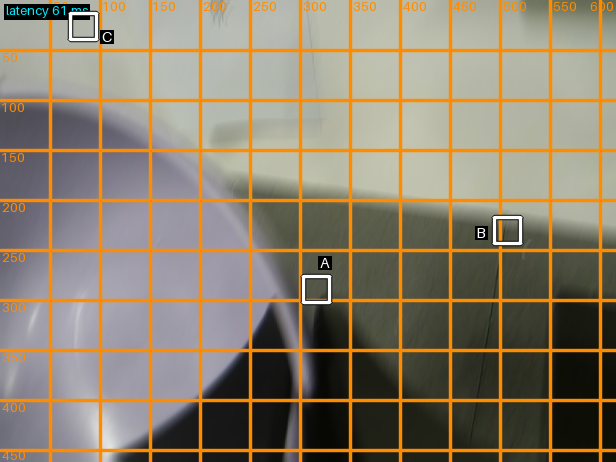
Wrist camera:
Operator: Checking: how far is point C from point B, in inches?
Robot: 26.2 in.
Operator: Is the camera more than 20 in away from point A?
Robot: Yes.
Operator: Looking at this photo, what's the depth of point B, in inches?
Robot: 24.8 in.
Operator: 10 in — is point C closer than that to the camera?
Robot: No.
